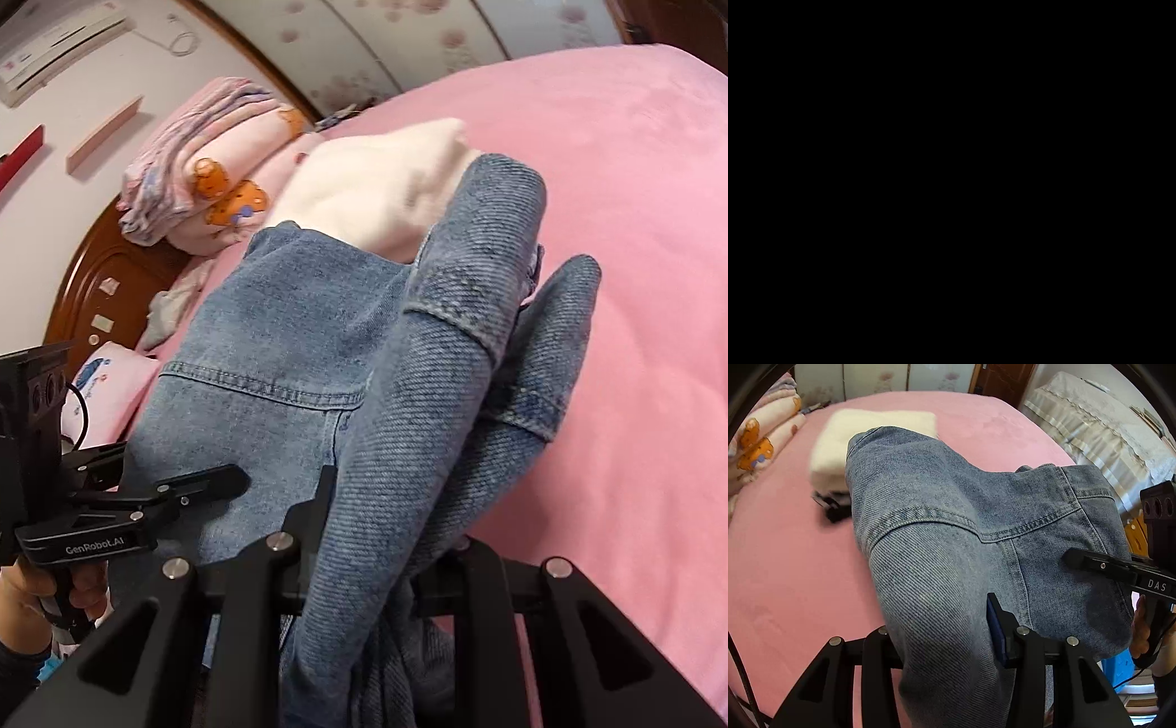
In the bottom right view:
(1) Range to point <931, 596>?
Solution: 6.7 centimetres.
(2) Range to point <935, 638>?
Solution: 6.2 centimetres.
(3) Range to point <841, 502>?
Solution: 26.7 centimetres.
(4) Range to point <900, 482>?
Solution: 9.5 centimetres.
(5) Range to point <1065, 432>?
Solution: 88.8 centimetres.
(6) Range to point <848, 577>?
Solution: 26.2 centimetres.
